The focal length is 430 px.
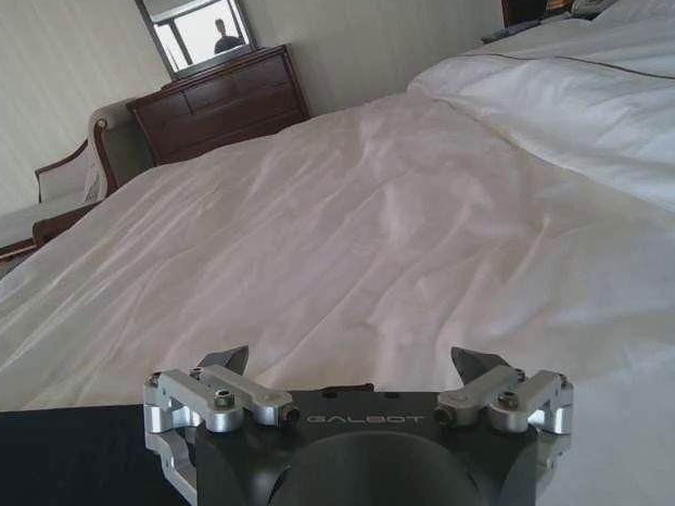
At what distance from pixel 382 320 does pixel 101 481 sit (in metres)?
0.287

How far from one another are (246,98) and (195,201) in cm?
211.7

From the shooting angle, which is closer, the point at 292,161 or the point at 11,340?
the point at 11,340

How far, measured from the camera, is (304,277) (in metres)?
0.554

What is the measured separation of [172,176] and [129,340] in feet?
3.001

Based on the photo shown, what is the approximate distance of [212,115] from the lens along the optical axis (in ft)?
9.540

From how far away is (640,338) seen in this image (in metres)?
0.309

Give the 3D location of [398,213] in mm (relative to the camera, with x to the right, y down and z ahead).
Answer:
(89, -57, 619)

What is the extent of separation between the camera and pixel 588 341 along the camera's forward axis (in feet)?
1.047

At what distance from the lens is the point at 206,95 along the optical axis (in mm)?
2844

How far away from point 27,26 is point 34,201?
53.93 inches

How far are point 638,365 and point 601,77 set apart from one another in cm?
51.2

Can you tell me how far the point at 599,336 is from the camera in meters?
0.320

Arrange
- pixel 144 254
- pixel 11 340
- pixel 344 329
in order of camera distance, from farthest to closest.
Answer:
pixel 144 254 > pixel 11 340 > pixel 344 329

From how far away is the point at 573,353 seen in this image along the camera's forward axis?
12.37 inches

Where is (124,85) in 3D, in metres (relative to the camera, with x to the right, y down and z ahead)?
(-1.636, -1.288, 3.226)

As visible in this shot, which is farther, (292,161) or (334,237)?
(292,161)

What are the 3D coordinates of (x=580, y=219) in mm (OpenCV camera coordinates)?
(262, -36, 461)

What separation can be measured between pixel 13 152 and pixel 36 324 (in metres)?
3.595

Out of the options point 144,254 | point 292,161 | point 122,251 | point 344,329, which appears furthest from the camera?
point 292,161

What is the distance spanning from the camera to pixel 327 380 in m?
0.382

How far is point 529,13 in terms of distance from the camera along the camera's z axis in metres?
3.002

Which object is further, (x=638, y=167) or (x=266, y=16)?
(x=266, y=16)
